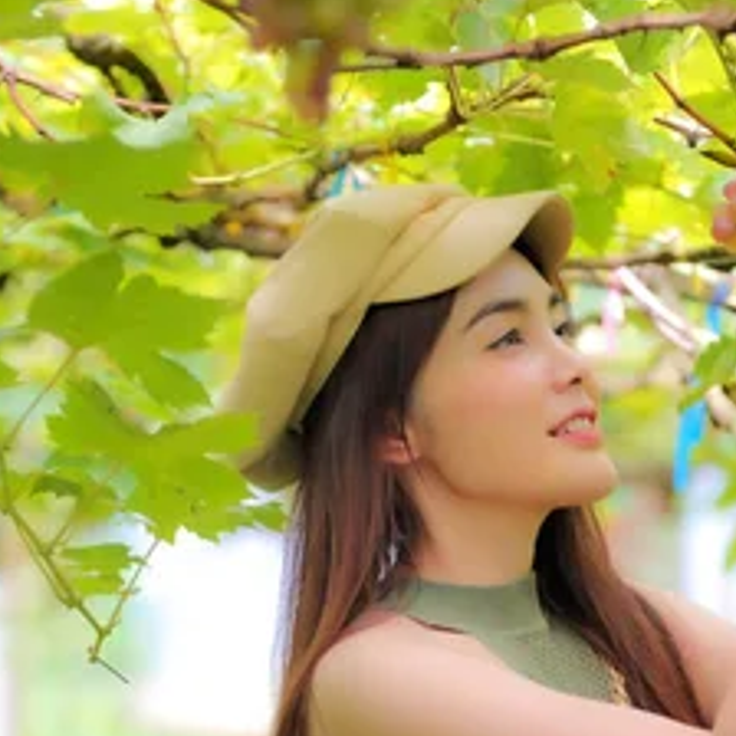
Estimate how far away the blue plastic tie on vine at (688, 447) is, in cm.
340.6
